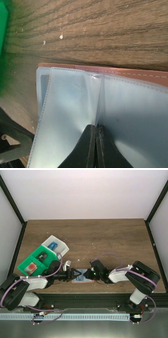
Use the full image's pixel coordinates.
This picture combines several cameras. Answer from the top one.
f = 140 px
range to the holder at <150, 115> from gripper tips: 1.6 inches
